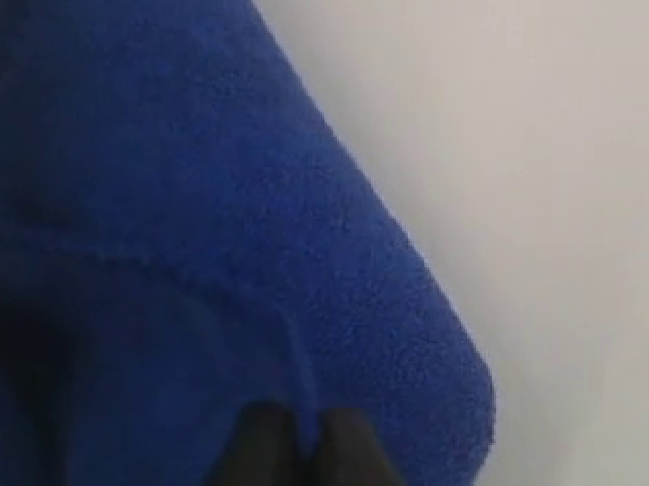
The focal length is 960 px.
range to pixel (179, 40) - 0.185 m.
depth reading for pixel (644, 406) - 0.223 m.
pixel (579, 181) camera range - 0.230 m.
